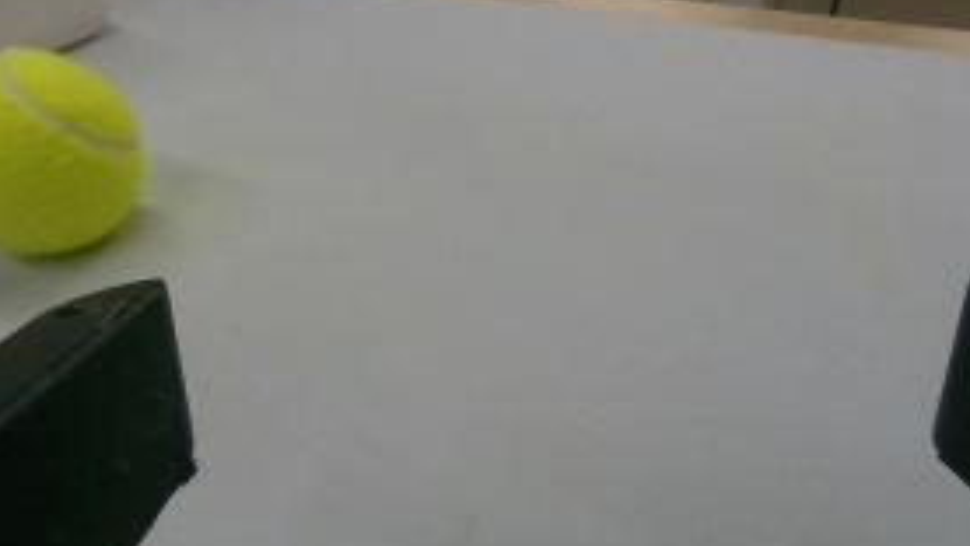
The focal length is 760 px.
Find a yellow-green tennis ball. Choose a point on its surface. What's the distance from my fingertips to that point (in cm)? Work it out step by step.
Where the fingertips would meet: at (566, 376), depth: about 11.2 cm
Yellow-green tennis ball: at (26, 145), depth: about 22.4 cm
Ahead = object depth - fingertip depth = 22.4 - 11.2 = 11.2 cm
Right of the fingertips: about -15.1 cm
Down from the fingertips: about -6.0 cm
Straight-line distance = sqrt(ahead^2 + right^2 + down^2) = sqrt(11.2^2 + (-15.1)^2 + (-6.0)^2) = 19.7 cm
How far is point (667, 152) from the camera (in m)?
0.300
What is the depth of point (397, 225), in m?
0.266
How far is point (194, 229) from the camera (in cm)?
27.1
